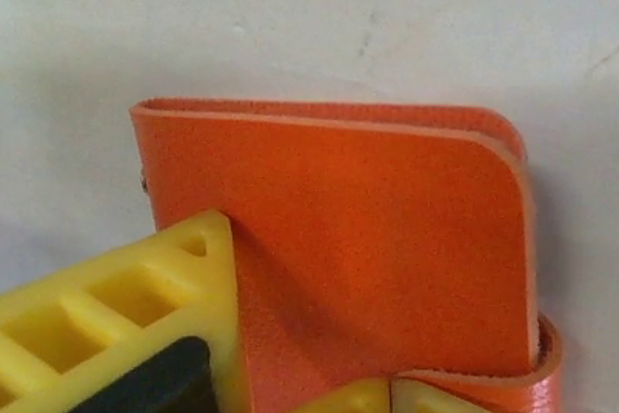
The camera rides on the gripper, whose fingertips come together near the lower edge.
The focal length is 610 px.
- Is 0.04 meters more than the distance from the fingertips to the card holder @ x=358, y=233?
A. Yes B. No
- A
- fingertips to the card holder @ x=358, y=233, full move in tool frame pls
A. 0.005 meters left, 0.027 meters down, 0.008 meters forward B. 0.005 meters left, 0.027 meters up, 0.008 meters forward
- B
